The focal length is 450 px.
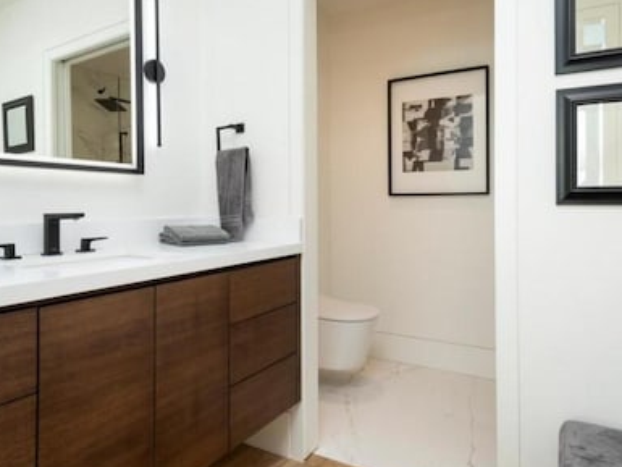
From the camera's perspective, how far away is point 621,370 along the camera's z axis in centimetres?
145

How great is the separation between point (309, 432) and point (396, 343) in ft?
4.26

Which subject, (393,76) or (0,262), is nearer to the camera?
(0,262)

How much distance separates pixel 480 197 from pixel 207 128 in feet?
5.71

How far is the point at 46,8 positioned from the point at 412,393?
2.58 metres

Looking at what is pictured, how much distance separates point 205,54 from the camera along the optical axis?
218 centimetres

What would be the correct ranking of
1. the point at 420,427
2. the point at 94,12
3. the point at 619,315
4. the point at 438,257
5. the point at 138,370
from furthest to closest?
the point at 438,257
the point at 420,427
the point at 94,12
the point at 619,315
the point at 138,370

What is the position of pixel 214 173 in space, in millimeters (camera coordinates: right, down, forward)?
(-481, -299, 2193)

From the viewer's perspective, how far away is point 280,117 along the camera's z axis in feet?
6.53

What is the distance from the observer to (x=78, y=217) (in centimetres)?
148

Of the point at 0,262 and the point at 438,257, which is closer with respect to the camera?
the point at 0,262

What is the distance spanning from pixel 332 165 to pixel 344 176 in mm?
143

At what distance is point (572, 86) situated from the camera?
1457 mm

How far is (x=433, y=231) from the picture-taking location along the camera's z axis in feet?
9.92

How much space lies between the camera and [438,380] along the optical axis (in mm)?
2866

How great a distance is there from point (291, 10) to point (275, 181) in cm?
76

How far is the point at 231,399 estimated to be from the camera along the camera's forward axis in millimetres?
1591

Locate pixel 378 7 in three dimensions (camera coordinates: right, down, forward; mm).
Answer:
(475, -1603, 3119)

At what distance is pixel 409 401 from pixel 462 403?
29 centimetres

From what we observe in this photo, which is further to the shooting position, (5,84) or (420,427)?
(420,427)

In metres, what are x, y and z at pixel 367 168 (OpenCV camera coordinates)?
(0.40, -0.47, 3.25)

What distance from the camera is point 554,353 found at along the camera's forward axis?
60.6 inches

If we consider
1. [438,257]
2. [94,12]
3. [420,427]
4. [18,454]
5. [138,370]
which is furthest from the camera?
[438,257]
